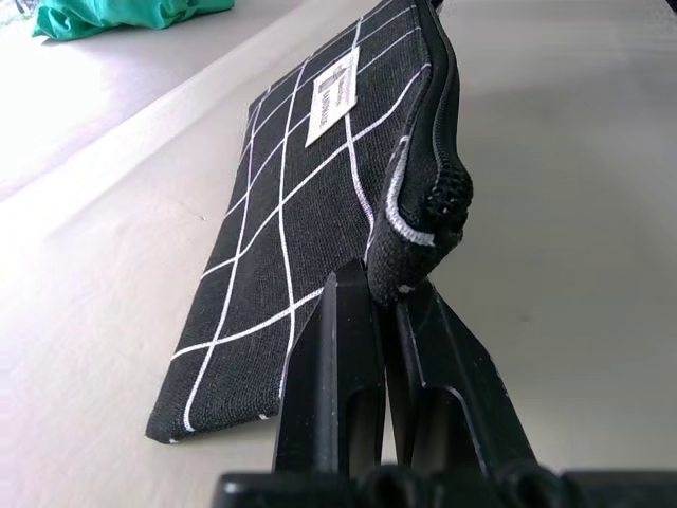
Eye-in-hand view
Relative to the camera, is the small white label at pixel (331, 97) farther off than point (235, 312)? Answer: Yes.
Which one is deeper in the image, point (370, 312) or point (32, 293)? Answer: Point (32, 293).
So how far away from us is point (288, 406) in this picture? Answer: ~6.1 cm.
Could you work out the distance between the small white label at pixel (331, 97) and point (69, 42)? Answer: ~45.1 cm.
